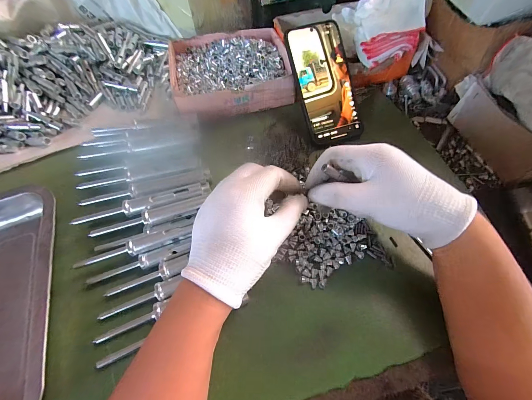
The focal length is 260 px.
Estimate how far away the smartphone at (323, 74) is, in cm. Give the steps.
Opposite edges: (309, 24), (338, 142)
True span across the line of sight ≈ 16.5 cm
Span in the image = sqrt((338 - 309)^2 + (142 - 24)^2) = 122 px
Depth = focal length * true span / span in the image = 260 * 16.5 / 122 = 35.2 cm
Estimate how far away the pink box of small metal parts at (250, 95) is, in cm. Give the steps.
Opposite edges: (168, 70), (291, 70)
True span across the line of sight ≈ 18.9 cm
Span in the image = 291 - 168 = 123 px
Depth = focal length * true span / span in the image = 260 * 18.9 / 123 = 40.0 cm
